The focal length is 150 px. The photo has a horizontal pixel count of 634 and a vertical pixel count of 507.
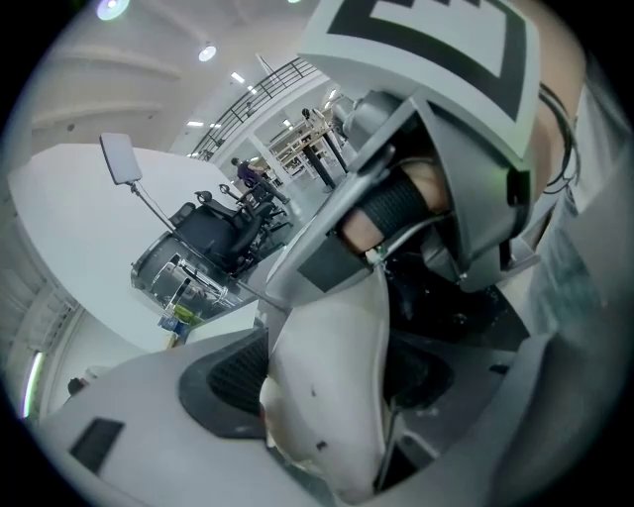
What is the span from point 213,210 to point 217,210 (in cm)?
4.8

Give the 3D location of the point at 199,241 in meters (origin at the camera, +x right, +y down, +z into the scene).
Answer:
(-1.273, -0.140, 1.332)

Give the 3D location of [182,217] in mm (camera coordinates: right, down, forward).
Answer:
(-1517, -411, 1288)

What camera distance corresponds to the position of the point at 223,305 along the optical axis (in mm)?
375

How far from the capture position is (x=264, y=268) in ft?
1.268

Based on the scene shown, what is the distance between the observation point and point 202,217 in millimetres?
1436

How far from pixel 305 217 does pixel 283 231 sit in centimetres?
39.1

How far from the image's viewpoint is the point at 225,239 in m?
1.516

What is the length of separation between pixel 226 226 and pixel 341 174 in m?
2.092

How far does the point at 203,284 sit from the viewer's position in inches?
13.72

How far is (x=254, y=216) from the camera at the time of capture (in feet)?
5.611

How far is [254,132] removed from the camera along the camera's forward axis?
3994mm

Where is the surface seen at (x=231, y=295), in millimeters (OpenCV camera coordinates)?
(-265, 124, 402)

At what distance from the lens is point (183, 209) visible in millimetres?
1312

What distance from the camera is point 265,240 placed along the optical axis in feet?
7.363
